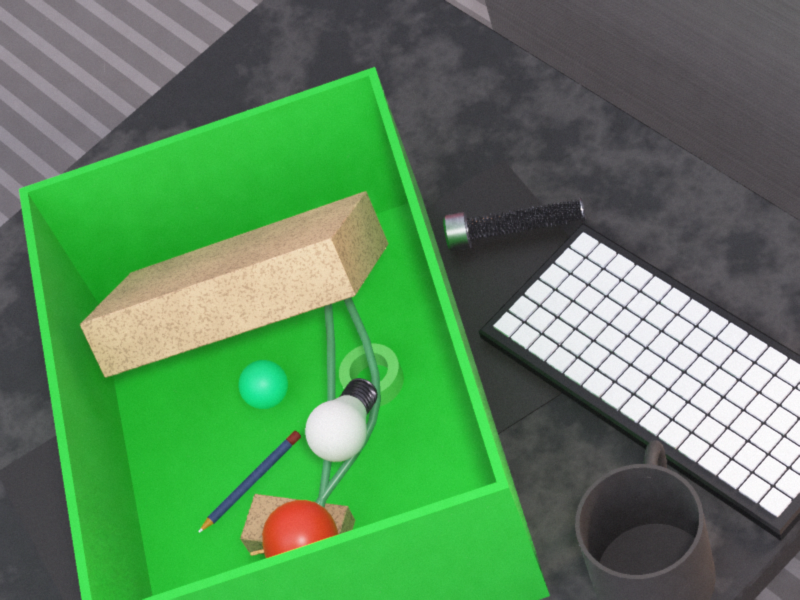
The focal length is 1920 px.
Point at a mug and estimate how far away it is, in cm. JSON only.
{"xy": [645, 534], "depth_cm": 142.2}
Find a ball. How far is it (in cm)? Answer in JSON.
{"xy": [263, 384], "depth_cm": 153.2}
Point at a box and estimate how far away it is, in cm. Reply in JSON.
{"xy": [237, 285], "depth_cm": 142.4}
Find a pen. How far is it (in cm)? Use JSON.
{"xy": [251, 479], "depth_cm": 151.9}
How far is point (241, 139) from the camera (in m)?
1.536
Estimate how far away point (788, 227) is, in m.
1.549
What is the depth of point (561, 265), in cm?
155.7
